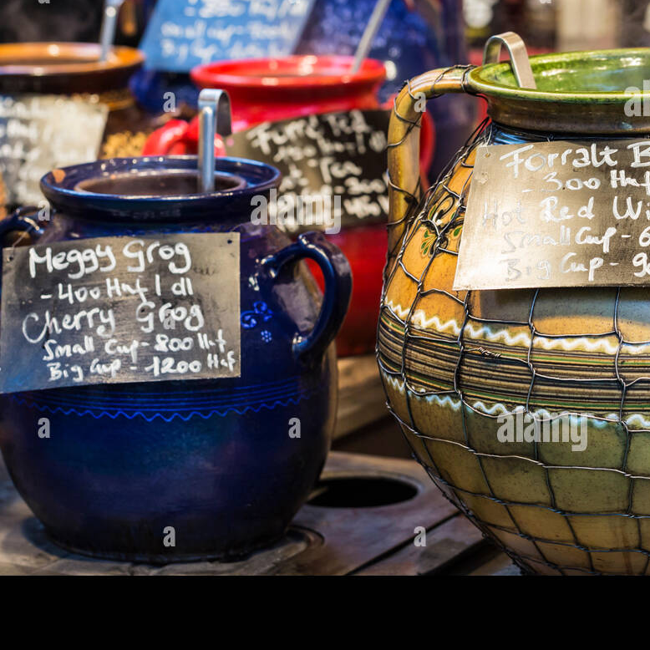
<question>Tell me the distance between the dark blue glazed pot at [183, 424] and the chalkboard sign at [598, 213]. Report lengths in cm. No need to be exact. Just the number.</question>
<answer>41</answer>
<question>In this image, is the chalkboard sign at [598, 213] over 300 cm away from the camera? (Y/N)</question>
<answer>N.</answer>
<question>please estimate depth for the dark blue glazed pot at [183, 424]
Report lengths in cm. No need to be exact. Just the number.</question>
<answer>189</answer>
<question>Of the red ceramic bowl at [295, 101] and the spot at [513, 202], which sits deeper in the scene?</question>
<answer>red ceramic bowl at [295, 101]</answer>
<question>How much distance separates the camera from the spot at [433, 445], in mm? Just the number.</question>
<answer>1794</answer>
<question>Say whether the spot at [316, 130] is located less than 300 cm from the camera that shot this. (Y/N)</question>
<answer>Y.</answer>
